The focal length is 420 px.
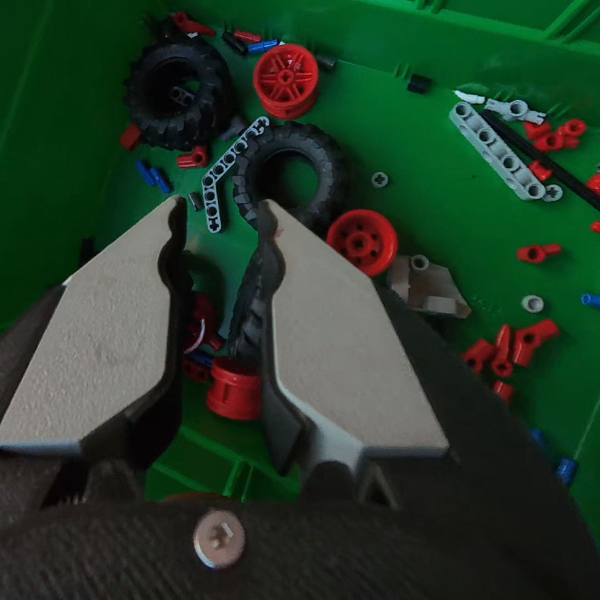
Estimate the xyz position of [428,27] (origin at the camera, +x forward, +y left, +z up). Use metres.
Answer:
(0.168, -0.050, 0.111)

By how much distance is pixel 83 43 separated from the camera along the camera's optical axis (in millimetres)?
162

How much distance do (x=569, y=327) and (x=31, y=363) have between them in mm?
220

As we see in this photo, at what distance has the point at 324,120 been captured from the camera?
0.212 metres

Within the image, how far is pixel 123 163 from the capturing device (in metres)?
0.218

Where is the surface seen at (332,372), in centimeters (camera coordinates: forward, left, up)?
(8.0, -0.5, -1.2)

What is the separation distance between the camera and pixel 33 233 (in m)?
0.183

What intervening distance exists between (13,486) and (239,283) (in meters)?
0.170

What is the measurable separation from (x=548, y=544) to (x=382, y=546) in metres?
0.022

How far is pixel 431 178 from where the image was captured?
8.38 inches

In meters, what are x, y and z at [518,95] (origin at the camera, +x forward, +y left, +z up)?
(0.199, -0.095, 0.094)

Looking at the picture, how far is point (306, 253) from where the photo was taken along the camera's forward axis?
4.20 inches

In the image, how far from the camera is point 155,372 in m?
0.074

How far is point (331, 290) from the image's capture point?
3.80 inches

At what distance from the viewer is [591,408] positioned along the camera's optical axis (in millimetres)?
221

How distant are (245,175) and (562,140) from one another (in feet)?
0.461

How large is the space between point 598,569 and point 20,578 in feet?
0.222
